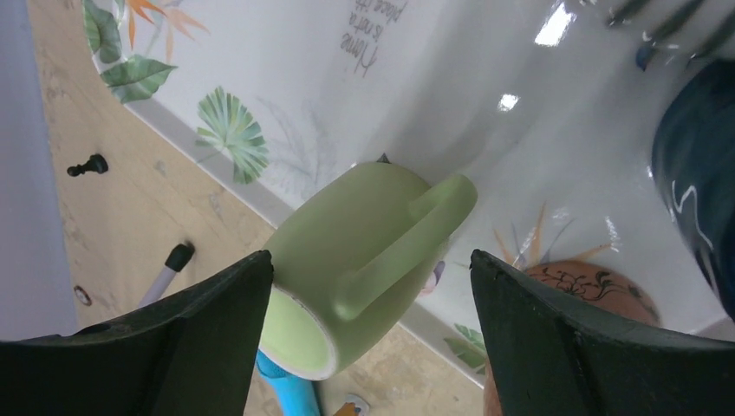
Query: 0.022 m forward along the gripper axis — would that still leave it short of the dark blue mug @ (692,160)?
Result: No.
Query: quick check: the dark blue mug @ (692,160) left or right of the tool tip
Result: right
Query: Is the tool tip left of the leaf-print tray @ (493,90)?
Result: Yes.
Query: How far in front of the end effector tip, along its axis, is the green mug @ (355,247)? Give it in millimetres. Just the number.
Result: 18
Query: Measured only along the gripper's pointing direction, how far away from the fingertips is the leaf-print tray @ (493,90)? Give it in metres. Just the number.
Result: 0.079
